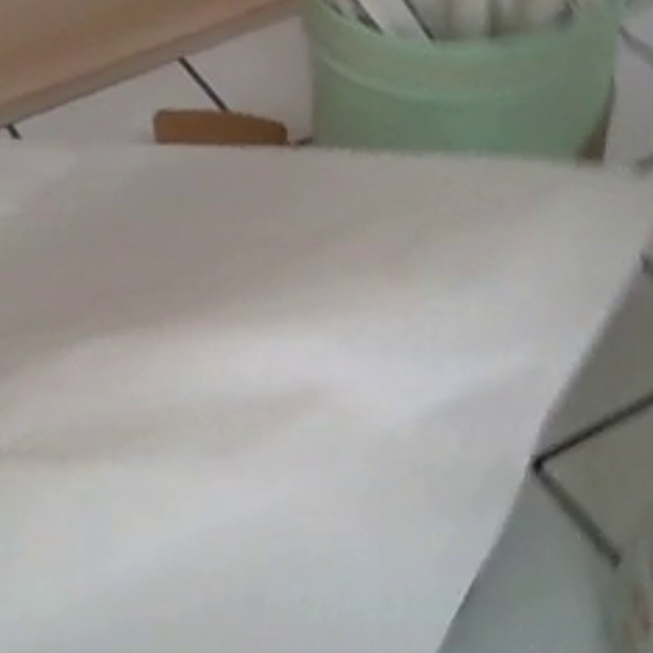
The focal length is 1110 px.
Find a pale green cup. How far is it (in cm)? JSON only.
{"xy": [526, 93], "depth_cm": 33.4}
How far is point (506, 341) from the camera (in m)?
0.24
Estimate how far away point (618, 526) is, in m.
0.38
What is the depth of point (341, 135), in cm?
37.4
